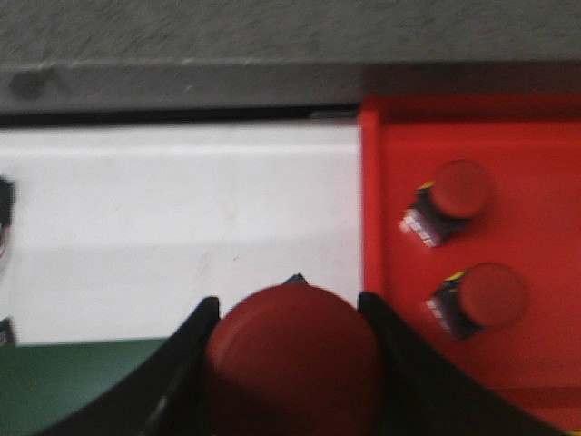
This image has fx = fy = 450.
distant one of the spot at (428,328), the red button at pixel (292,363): The spot at (428,328)
